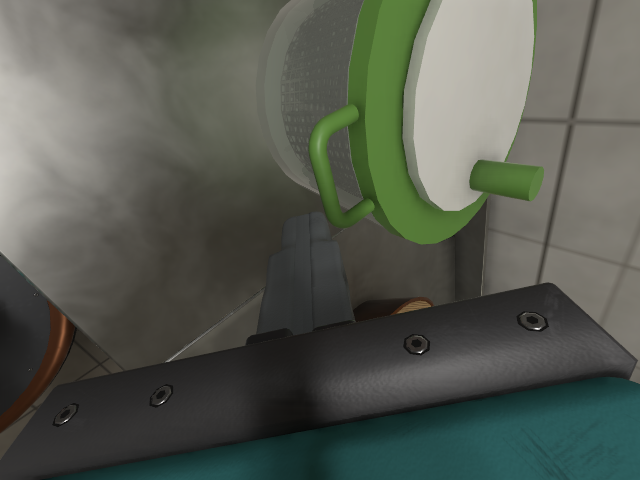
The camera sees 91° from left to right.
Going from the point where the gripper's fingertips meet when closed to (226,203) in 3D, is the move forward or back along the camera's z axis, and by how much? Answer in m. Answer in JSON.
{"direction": "forward", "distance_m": 0.140}

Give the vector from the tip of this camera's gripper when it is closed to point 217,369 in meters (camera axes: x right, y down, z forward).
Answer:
(-0.015, 0.030, -0.089)

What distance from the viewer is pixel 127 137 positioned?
0.227 m

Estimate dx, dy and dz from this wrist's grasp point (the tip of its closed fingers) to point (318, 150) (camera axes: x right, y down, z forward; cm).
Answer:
(0.5, -4.3, 1.0)

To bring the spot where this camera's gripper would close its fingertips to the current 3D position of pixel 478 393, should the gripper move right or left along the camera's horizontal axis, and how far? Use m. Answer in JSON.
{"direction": "right", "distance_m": 0.030}

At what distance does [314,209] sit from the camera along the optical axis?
0.366 metres

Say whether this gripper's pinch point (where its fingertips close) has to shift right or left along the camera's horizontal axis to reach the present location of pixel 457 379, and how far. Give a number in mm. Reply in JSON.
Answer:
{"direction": "right", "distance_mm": 28}

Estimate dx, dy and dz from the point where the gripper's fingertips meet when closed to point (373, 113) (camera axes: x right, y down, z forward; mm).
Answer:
(36, -67, 24)

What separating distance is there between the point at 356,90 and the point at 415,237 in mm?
123

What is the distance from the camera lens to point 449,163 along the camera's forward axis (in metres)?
0.228

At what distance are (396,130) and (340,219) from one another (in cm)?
6.6

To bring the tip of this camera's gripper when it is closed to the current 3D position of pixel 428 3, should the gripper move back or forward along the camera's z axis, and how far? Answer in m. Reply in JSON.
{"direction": "forward", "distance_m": 0.026}

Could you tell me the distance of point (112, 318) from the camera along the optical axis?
25.8cm

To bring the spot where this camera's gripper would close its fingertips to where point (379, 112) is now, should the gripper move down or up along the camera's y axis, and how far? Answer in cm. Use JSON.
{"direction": "up", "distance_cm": 6.9}

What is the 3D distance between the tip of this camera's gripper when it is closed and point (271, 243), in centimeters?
19.3

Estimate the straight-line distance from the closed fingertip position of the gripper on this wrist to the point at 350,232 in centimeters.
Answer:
27.2

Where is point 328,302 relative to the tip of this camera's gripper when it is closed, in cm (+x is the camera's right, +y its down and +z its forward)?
(0.8, 2.2, -6.2)

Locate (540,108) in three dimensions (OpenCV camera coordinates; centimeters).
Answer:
(29.8, -17.8, 42.3)

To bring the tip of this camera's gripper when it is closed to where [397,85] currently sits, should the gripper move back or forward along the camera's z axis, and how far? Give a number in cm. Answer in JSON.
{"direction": "forward", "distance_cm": 3.0}

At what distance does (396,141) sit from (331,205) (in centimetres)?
6.1
